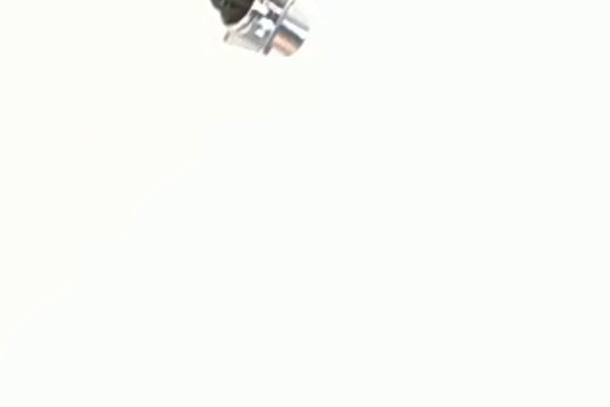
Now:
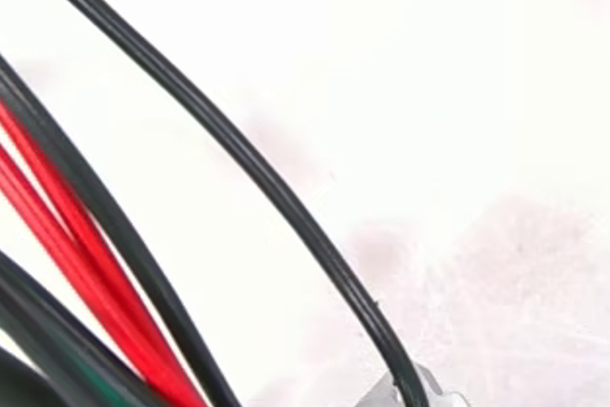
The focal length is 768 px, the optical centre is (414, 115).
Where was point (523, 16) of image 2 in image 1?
out of view
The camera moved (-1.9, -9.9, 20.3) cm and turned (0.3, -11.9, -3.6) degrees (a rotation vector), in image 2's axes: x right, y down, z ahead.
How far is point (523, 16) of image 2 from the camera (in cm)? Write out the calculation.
Match in image 1: out of view, so can't triangulate
Estimated depth ≈ 12.4 cm
